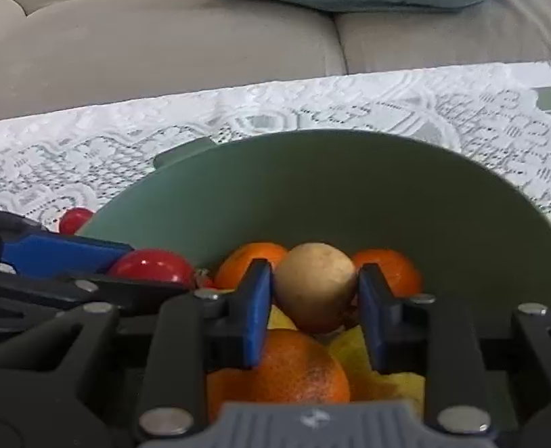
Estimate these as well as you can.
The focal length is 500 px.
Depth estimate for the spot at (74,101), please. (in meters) 0.546 meters.
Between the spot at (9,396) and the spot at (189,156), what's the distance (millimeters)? 190 millimeters.
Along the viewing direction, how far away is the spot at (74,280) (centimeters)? 14.4 centimeters.
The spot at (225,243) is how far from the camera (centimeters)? 26.2 centimeters.
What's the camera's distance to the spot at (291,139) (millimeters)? 246 millimeters.
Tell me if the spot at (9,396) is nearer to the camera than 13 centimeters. Yes.
